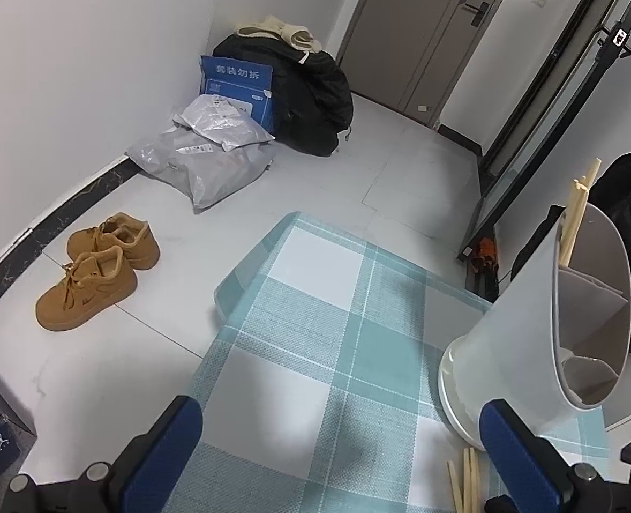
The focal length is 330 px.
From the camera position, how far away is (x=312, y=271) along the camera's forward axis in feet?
0.952

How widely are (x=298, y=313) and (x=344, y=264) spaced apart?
7.8 cm

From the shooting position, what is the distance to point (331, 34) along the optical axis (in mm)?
2008

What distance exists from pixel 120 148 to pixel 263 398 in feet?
3.237

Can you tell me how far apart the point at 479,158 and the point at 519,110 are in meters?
0.536

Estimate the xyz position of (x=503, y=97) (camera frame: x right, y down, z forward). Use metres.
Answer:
(1.270, -1.183, 1.858)

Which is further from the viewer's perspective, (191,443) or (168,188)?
(168,188)

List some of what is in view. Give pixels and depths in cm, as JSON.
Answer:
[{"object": "white utensil holder", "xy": [515, 335], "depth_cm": 16.7}]

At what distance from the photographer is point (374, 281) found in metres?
0.306

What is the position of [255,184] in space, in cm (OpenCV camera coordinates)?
(-20.2, -24.8, 109.5)

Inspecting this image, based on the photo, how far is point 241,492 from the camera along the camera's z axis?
15.0 centimetres

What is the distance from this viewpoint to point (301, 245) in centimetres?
30.9

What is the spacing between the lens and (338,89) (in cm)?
113.5

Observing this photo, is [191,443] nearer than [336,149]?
Yes

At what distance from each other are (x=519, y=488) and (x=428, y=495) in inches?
6.05

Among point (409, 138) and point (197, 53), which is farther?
point (409, 138)

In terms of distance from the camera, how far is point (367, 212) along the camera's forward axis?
116.4 cm

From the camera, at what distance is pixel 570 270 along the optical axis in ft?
0.504
